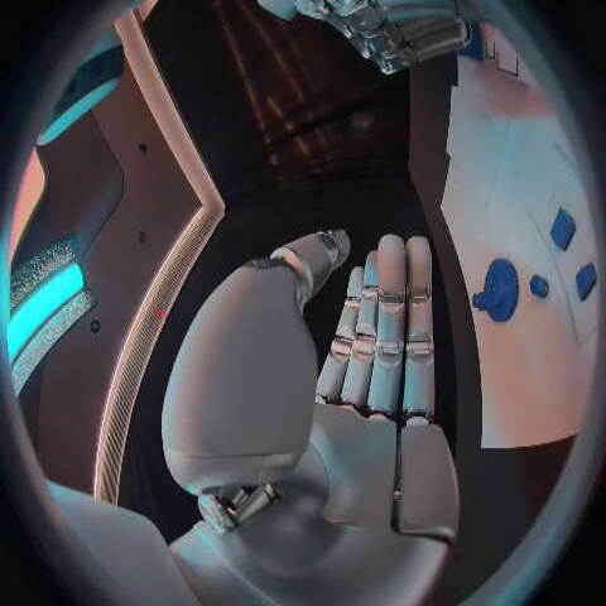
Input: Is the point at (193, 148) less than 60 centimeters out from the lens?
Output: Nope
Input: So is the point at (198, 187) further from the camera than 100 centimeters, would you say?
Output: Yep
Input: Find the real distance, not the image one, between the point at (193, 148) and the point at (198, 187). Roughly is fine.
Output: 0.39 meters
